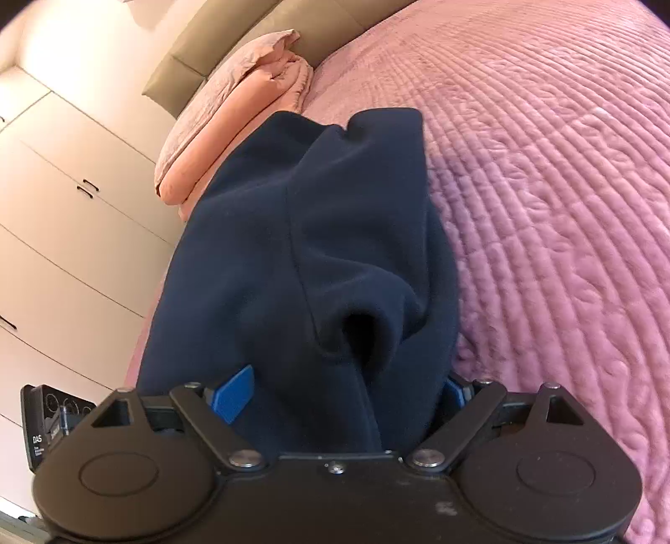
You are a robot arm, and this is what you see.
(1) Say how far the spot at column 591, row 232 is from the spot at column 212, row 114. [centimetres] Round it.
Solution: 95 centimetres
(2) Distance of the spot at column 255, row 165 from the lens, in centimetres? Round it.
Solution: 21 centimetres
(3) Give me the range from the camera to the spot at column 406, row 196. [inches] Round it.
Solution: 5 inches
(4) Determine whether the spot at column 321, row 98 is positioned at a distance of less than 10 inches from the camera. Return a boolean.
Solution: false
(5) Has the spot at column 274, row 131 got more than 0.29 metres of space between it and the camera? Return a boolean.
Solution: false
